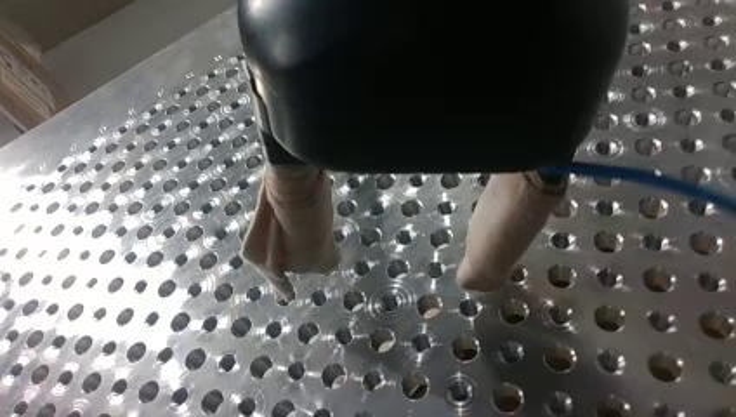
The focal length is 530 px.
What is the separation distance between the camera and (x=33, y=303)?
241 millimetres

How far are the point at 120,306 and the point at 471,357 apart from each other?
0.490 feet

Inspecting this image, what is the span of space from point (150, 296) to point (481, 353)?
14.1cm

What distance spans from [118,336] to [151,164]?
10.1 cm

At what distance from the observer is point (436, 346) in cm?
17.3

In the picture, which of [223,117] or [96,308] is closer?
[96,308]

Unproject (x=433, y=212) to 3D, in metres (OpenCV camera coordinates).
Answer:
(0.023, -0.005, 0.206)

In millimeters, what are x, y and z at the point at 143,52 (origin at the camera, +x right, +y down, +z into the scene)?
(-827, -616, 1899)

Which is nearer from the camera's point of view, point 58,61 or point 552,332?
point 552,332

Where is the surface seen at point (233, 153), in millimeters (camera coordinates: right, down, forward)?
(-70, -36, 264)

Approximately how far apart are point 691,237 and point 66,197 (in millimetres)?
290

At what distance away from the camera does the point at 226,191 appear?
0.248 m

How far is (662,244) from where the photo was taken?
0.564ft

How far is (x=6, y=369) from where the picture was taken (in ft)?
0.729

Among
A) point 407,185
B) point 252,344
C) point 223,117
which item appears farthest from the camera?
point 223,117

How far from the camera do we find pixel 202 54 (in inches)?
13.09

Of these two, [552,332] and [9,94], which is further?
[9,94]

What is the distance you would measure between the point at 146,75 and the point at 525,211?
0.290 m

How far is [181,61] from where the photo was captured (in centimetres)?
33.5

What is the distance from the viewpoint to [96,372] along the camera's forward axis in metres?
0.207

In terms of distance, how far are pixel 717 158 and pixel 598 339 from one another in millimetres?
81

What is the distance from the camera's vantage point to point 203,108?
29.6 centimetres

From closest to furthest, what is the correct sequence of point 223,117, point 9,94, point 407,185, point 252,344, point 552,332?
point 552,332, point 252,344, point 407,185, point 223,117, point 9,94
